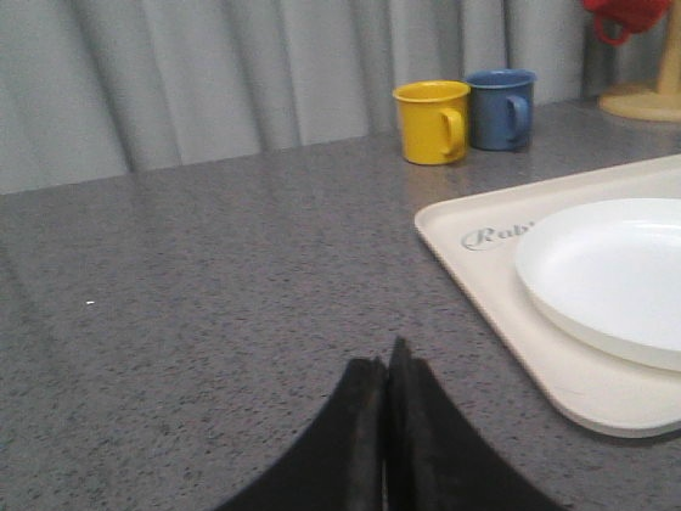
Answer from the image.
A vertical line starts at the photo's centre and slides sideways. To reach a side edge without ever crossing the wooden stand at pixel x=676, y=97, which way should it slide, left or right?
left
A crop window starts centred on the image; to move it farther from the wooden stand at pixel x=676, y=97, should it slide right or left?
left
